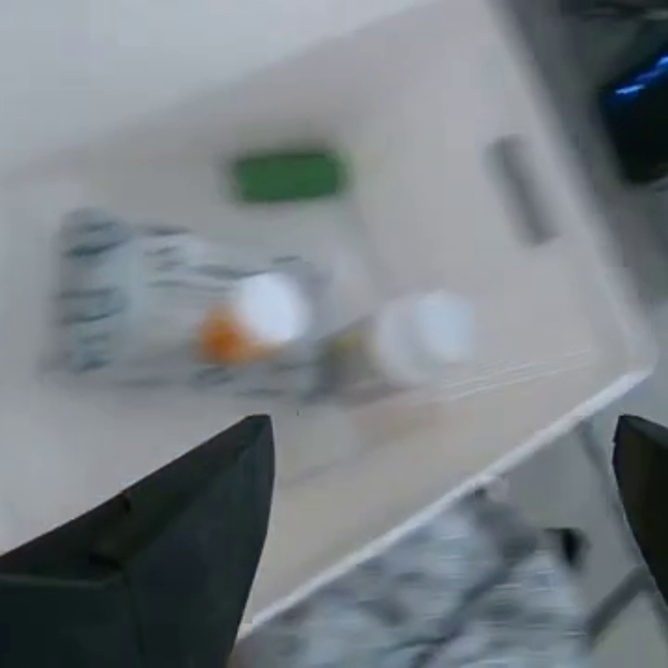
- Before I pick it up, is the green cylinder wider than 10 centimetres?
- No
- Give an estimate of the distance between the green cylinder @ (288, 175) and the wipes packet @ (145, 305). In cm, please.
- The straight-line distance between the green cylinder and the wipes packet is 18.5 centimetres.
